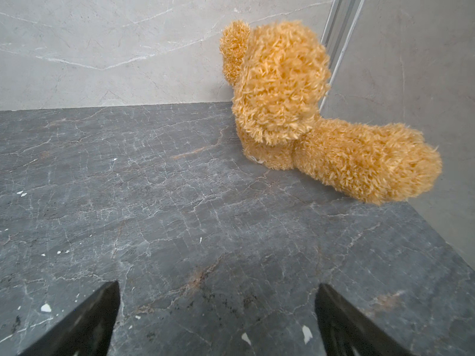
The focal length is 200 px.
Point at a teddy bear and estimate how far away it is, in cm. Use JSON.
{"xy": [377, 163], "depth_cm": 17.3}
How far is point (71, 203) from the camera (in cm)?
23.2
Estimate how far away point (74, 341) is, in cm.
5.9
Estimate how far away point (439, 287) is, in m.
0.182
